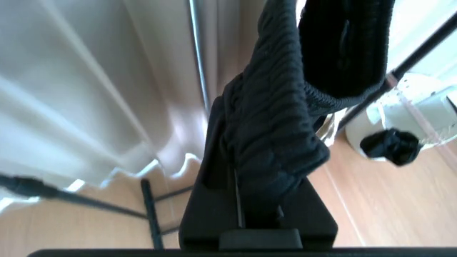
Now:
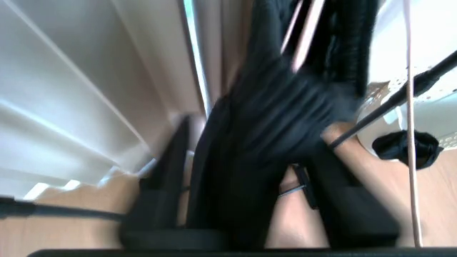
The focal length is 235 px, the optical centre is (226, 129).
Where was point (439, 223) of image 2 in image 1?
[424, 217]
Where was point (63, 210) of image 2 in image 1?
[78, 197]
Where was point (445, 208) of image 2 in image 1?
[429, 204]
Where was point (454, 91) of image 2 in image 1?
[432, 94]
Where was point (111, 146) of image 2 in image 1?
[115, 145]
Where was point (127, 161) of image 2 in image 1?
[130, 162]
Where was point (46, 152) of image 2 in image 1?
[55, 151]
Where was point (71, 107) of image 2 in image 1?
[83, 106]
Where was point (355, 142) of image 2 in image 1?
[344, 143]
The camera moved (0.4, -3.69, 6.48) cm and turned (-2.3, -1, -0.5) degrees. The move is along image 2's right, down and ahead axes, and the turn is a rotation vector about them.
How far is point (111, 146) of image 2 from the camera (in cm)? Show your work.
Same point in image 1: (115, 145)
Lens distortion: small
With the camera's turn undone = (115, 145) rotated by (2.3, 1, 0.5) degrees = (120, 135)
Parallax in y = 135 - 146 = -11 px
Pixels from centre = 135 - 129 = 6 px
Depth = (focal length * move down - pixels from centre * move ahead) / parallax = (235 * (-3.69) - 6 * 6.48) / (-11) = (-867.15 - 38.88) / (-11) = -906.03 / (-11) = 82.4 cm
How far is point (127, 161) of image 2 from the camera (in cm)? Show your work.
Same point in image 1: (130, 162)
Lens distortion: small
With the camera's turn undone = (130, 162) rotated by (2.3, 1, 0.5) degrees = (135, 151)
Parallax in y = 151 - 161 = -10 px
Pixels from centre = 151 - 129 = 22 px
Depth = (focal length * move down - pixels from centre * move ahead) / parallax = (235 * (-3.69) - 22 * 6.48) / (-10) = (-867.15 - 142.56) / (-10) = -1009.71 / (-10) = 101.0 cm
